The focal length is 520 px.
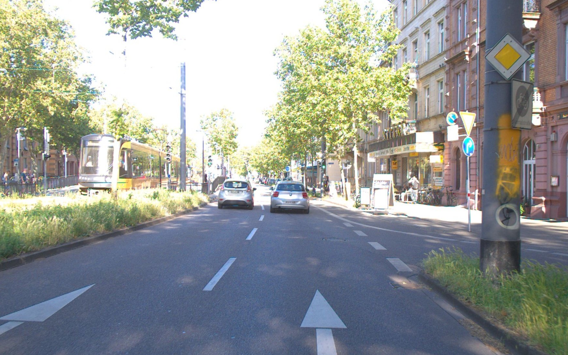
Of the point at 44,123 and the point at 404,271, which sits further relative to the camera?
the point at 44,123

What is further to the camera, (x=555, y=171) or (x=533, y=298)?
(x=555, y=171)

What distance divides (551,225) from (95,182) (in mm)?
21003

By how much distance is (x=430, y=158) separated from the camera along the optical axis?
3201 cm

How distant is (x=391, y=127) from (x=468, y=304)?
32.9m

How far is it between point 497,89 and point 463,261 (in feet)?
69.7

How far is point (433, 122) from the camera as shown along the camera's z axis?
34119 millimetres

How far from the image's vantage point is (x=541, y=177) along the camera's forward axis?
21.6 metres

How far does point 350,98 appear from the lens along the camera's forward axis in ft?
108

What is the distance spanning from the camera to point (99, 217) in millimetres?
12683

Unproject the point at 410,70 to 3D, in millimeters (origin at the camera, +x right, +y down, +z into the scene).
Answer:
(7896, -6347, 32550)

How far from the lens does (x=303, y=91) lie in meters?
32.9

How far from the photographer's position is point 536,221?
20052mm

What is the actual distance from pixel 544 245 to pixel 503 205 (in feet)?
38.6

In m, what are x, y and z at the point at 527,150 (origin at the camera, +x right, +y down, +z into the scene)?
(11.03, -1.16, 23.41)

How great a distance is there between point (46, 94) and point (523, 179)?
1857 inches

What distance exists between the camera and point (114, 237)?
12544 millimetres

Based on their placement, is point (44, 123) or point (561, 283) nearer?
point (561, 283)

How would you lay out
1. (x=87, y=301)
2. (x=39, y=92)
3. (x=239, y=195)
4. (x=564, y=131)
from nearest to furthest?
(x=87, y=301)
(x=564, y=131)
(x=239, y=195)
(x=39, y=92)

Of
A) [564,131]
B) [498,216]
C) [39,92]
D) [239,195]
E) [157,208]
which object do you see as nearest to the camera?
[157,208]

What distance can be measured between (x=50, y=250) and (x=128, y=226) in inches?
177

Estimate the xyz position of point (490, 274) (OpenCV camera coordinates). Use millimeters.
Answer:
(2624, 1169, 6581)

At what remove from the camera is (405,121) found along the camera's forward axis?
36.4 metres
